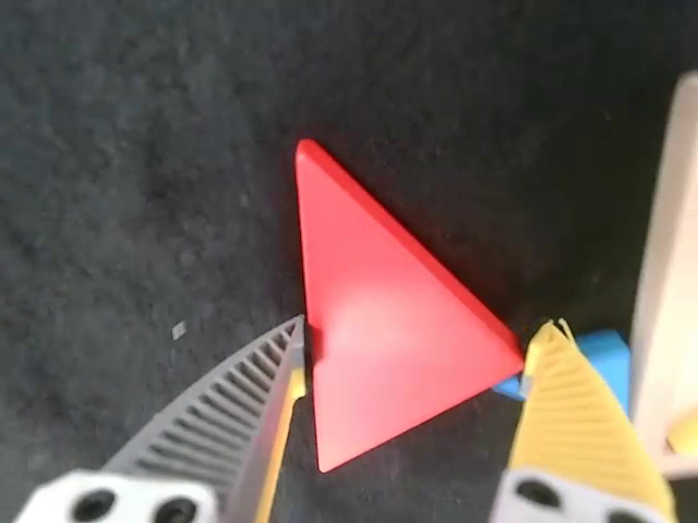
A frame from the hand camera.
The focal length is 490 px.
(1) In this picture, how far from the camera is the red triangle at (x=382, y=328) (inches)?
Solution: about 4.3 in
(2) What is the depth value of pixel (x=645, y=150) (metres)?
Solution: about 0.093 m
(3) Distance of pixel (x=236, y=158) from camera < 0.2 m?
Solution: yep
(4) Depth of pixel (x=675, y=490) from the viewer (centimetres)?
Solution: about 15.6 cm
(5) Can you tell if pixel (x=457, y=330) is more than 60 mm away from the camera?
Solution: yep
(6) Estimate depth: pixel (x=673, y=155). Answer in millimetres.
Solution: about 92 mm
